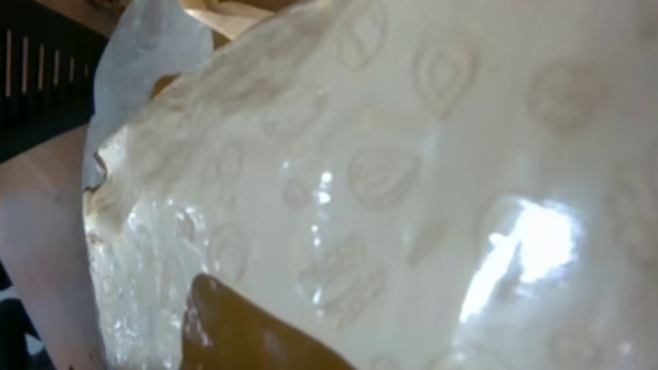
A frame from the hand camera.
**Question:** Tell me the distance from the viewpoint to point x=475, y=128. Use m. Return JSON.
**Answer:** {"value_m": 0.072}

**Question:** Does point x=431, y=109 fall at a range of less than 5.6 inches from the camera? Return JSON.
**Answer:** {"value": true}

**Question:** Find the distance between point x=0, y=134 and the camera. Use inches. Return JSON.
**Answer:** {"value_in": 6.3}

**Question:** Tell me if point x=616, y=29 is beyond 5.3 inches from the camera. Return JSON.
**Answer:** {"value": false}

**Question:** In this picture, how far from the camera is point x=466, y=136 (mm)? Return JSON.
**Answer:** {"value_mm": 73}

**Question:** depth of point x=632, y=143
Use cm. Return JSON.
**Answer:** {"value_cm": 6.4}

